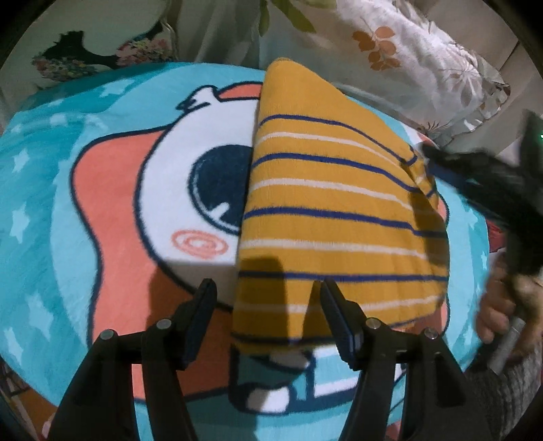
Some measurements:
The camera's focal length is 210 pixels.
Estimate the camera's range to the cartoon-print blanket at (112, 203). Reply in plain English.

Maybe 0.15 m.

